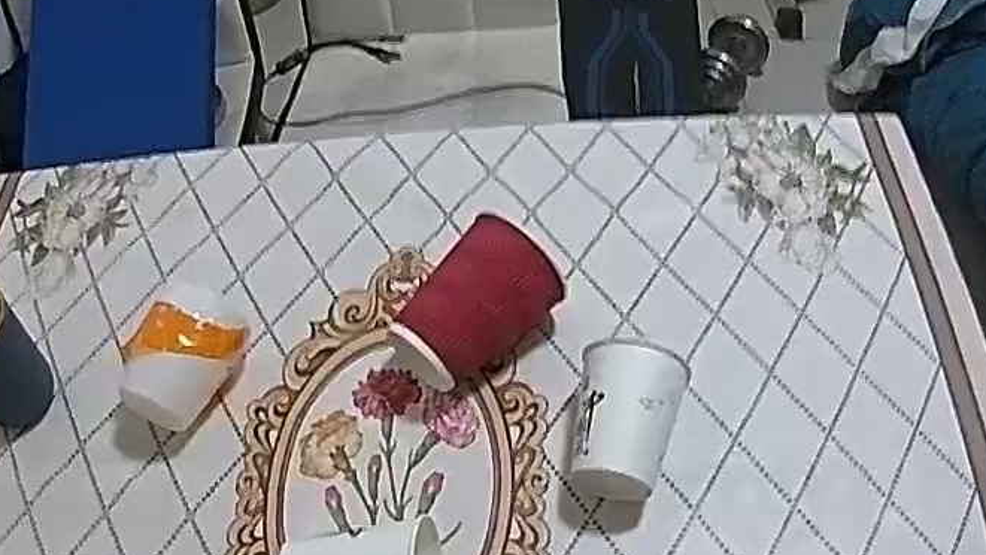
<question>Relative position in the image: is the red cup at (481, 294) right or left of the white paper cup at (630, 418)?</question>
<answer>left</answer>
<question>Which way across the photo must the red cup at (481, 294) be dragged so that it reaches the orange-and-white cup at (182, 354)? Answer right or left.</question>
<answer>left</answer>
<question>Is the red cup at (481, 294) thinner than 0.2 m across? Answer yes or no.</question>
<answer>yes</answer>
